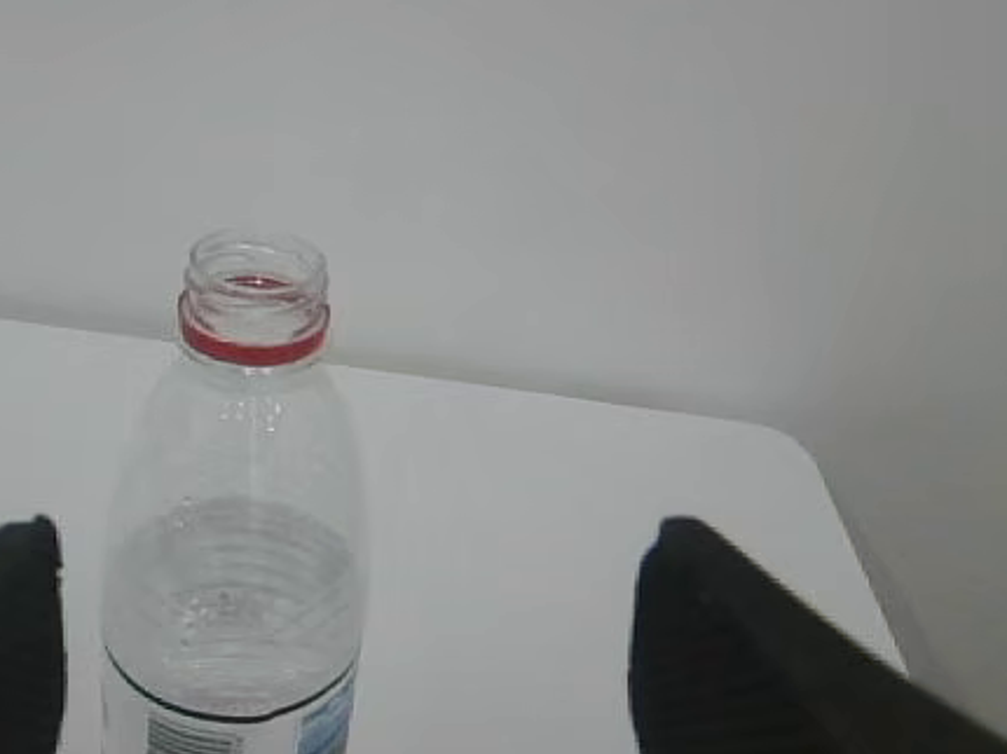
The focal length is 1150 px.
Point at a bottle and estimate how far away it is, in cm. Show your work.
Pixel: (233, 600)
Opposite edges: (104, 579), (364, 579)
Size in pixels = 364 - 104 = 260 px
Real size ~ 5.9 cm
Distance = focal length * real size / size in pixels = 1150 * 5.9 / 260 = 26.1 cm
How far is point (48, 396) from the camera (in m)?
0.555
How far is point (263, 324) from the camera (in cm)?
22.7
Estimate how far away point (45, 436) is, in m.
0.529
